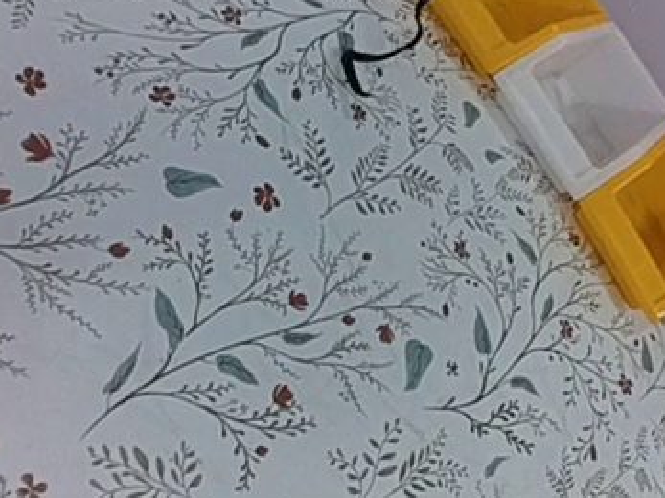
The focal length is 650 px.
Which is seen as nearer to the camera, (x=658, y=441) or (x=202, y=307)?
(x=202, y=307)

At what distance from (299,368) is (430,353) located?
0.089m

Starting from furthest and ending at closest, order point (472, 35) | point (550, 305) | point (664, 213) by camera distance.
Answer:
point (664, 213) → point (472, 35) → point (550, 305)

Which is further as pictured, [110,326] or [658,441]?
[658,441]

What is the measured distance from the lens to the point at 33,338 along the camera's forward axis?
0.260 m

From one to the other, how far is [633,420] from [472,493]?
0.187m

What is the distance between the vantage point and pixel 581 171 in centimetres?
48.4

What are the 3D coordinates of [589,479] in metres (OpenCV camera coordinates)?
(0.170, 0.160, 0.401)

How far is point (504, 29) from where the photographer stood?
1.974 feet

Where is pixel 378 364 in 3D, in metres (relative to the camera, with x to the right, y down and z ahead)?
(0.024, 0.063, 0.353)

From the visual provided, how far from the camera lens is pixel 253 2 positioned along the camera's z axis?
1.378 feet

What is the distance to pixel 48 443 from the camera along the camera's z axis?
246 millimetres

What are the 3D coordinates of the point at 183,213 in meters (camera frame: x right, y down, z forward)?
(-0.076, -0.017, 0.327)

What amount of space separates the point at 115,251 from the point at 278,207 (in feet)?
0.326

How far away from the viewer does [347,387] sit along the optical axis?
0.336 meters

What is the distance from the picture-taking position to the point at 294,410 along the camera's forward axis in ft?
1.029

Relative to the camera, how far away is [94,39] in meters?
0.337

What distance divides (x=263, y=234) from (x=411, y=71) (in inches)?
8.10

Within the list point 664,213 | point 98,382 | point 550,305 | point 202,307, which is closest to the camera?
point 98,382

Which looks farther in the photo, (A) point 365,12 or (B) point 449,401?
(A) point 365,12

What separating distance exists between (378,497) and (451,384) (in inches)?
3.46

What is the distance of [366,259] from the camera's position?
0.381 metres

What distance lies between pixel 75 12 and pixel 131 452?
23.7 cm
